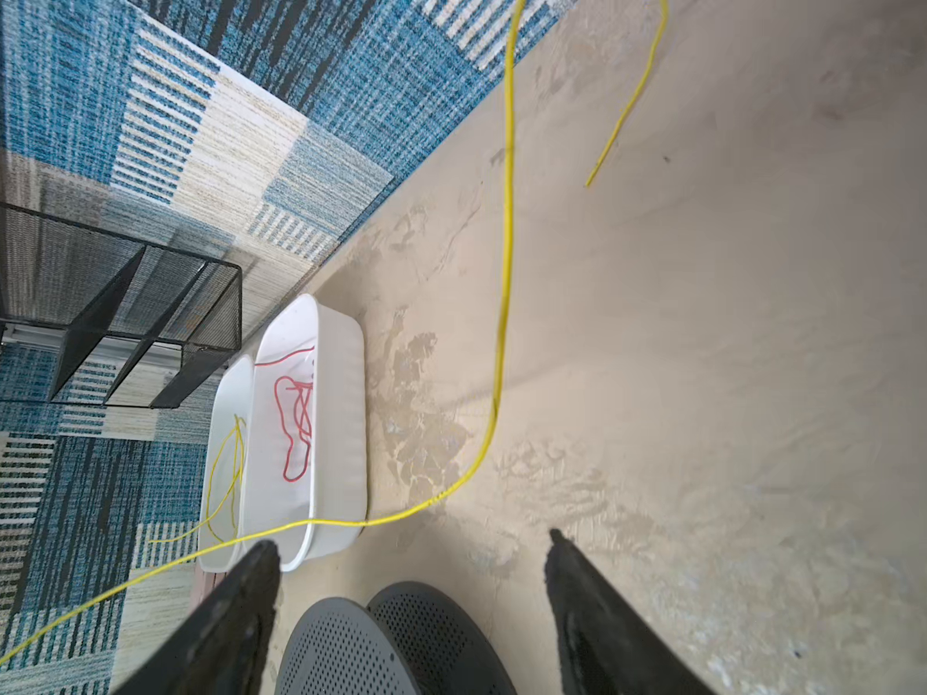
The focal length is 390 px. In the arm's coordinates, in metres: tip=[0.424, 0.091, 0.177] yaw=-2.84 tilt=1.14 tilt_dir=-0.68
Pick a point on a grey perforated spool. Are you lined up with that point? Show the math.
Grey perforated spool: pixel (343, 657)
Where the gripper would land if lowered straight down: (658, 539)
Error right in the picture ≈ -0.175 m
Error up in the picture ≈ -0.067 m
Picture right, in the arm's axes = (cos(yaw), sin(yaw)) = (cos(-2.84), sin(-2.84)) = (-0.955, -0.297)
Picture up, in the arm's axes = (-sin(yaw), cos(yaw)) = (0.297, -0.955)
Move = error right × picture right + error up × picture up = -0.175 × (-0.955, -0.297) + (-0.067) × (0.297, -0.955) = (0.147, 0.116) m
Target = tip + move = (0.424, 0.091) + (0.147, 0.116) = (0.571, 0.207) m
Distance to move = √(0.147² + 0.116²) = 0.187 m
Lined up (within 0.02 m)? 0.187 ≥ 0.02, so no
